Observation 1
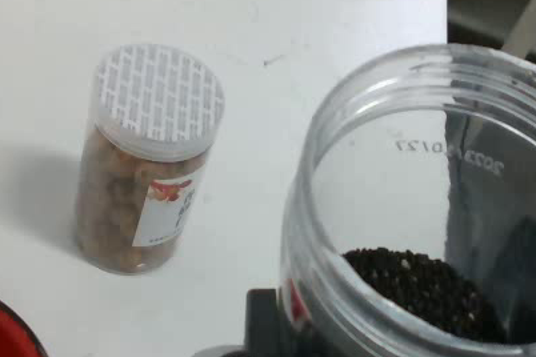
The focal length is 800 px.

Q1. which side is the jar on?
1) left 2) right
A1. 1

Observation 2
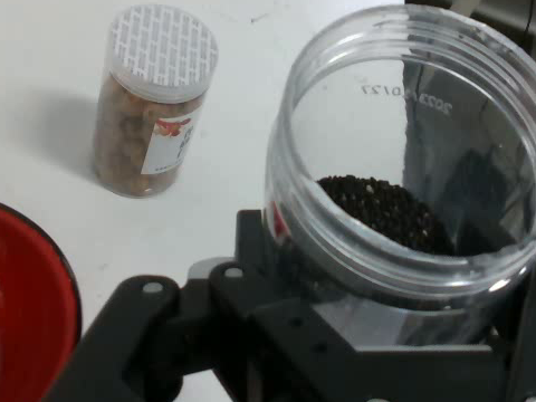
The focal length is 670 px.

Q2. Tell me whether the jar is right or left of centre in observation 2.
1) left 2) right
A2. 1

